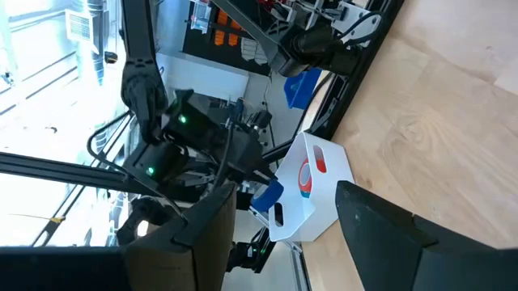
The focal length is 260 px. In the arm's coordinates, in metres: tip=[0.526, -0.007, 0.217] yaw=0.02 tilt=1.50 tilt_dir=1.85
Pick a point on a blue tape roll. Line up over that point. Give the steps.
Blue tape roll: pixel (267, 196)
Going straight down, the gripper lands: right of the image
Gap right in the image ≈ -0.283 m
Gap up in the image ≈ 0.280 m
Image right, in the arm's axes = (cos(yaw), sin(yaw)) = (cos(0.02), sin(0.02)) = (1.000, 0.020)
Image up, in the arm's axes = (-sin(yaw), cos(yaw)) = (-0.020, 1.000)
Move = gap right × image right + gap up × image up = -0.283 × (1.000, 0.020) + 0.280 × (-0.020, 1.000) = (-0.289, 0.274) m
Goal = tip + move = (0.526, -0.007) + (-0.289, 0.274) = (0.237, 0.267) m
Distance to move = √((-0.289)² + 0.274²) = 0.398 m
Lined up already (within 0.02 m)? 0.398 ≥ 0.02, so no
